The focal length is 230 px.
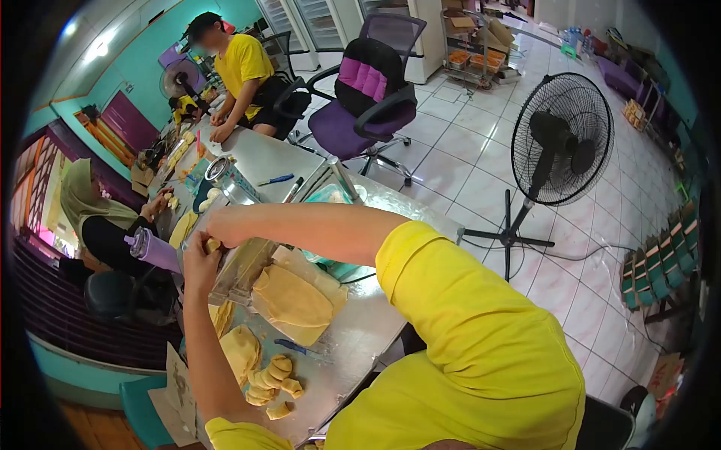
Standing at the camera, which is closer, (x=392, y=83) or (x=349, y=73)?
(x=392, y=83)

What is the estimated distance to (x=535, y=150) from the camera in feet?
1.854

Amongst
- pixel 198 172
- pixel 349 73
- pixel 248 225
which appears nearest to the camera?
pixel 248 225

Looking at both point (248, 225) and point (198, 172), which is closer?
point (248, 225)

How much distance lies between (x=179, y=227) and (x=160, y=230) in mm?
269

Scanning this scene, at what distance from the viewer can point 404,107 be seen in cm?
94.7

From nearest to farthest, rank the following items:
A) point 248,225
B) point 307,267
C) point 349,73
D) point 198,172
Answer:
point 248,225
point 307,267
point 198,172
point 349,73

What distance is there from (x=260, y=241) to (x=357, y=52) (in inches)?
39.25

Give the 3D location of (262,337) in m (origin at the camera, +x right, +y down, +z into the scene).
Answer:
(-0.254, 0.275, 0.488)

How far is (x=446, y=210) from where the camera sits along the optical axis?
1.174 m

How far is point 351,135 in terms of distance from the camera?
964 mm

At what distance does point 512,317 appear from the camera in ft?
0.418

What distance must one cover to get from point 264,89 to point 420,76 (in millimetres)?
1267

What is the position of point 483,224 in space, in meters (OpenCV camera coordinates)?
(0.617, -0.018, 1.078)

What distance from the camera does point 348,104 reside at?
1037 mm

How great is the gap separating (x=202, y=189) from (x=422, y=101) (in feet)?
5.380

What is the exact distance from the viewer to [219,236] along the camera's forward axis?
0.329 meters

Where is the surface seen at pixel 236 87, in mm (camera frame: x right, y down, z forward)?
(-687, -751, 929)

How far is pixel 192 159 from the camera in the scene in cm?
91.9

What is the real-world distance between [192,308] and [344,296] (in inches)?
12.36

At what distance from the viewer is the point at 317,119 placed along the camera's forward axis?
111.8cm

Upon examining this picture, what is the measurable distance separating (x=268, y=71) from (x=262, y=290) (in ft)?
3.680

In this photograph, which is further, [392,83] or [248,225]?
[392,83]
